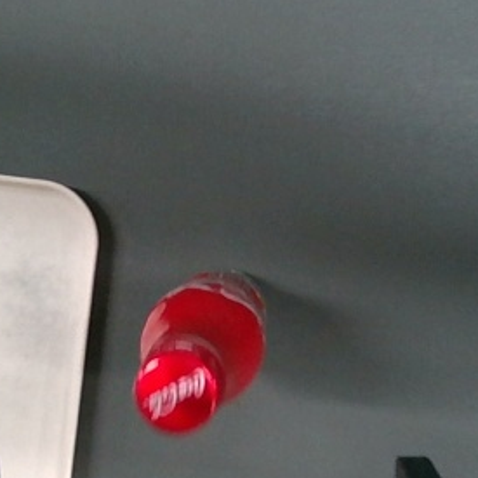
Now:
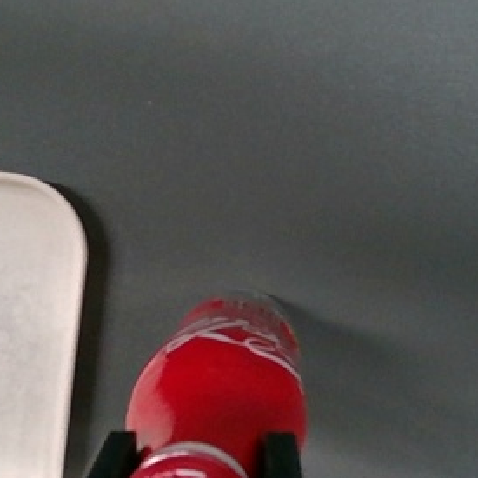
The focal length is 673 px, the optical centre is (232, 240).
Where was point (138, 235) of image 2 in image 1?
[137, 227]
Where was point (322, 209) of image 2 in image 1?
[277, 206]
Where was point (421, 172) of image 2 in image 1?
[352, 178]
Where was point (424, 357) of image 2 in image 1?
[356, 318]
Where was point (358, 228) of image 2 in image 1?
[305, 221]
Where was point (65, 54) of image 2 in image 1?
[80, 89]
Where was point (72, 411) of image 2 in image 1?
[85, 363]
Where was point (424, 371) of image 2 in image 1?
[356, 329]
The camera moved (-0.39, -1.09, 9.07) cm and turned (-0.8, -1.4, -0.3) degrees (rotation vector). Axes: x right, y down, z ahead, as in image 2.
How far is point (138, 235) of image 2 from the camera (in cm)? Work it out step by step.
Same point in image 1: (137, 227)
Lens distortion: small
With the camera's turn undone = (137, 227) rotated by (0.8, 1.4, 0.3) degrees = (154, 217)
Shift in y = 217 - 235 = -18 px
Pixels from centre = 217 - 240 = -23 px
Depth = (focal length * move down - pixels from centre * move ahead) / shift = (673 * (-1.09) - (-23) * 9.07) / (-18) = (-733.57 - (-208.61)) / (-18) = -524.96 / (-18) = 29.2 cm
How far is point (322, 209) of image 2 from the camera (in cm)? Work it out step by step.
Same point in image 1: (277, 206)
Lens distortion: small
With the camera's turn undone = (277, 206) rotated by (0.8, 1.4, 0.3) degrees = (294, 197)
Shift in x = 294 - 322 = -28 px
Pixels from centre = 294 - 232 = 62 px
Depth = (focal length * move right - pixels from centre * move ahead) / shift = (673 * (-0.39) - 62 * 9.07) / (-28) = (-262.47 - 562.34) / (-28) = -824.81 / (-28) = 29.5 cm
